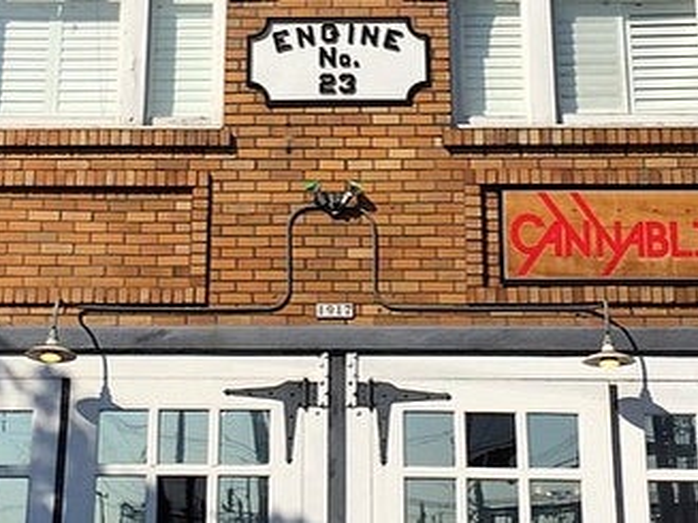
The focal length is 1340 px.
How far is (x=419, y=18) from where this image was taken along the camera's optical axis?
7.96m

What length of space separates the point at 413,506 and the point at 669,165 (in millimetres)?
2447

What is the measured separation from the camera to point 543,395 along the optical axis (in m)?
7.28

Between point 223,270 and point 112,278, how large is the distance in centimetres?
63

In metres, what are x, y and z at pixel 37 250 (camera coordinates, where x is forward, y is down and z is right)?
(7.61, -0.06, -1.77)

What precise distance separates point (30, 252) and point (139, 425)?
119 cm

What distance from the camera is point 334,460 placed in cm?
719

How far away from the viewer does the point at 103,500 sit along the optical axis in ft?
23.6

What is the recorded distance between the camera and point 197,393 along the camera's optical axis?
7313 millimetres

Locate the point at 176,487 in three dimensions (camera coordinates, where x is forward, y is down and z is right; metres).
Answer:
(7.17, 1.21, -0.93)

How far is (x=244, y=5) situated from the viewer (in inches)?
317

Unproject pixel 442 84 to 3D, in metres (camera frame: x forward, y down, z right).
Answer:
(7.85, -1.04, 0.55)

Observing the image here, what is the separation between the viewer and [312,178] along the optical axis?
25.3 feet

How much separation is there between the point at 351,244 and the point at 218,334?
901 mm

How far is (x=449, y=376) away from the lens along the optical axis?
287 inches

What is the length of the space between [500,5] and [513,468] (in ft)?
9.43

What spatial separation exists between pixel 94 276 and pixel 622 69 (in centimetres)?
337

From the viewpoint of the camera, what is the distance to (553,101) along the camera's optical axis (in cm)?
789
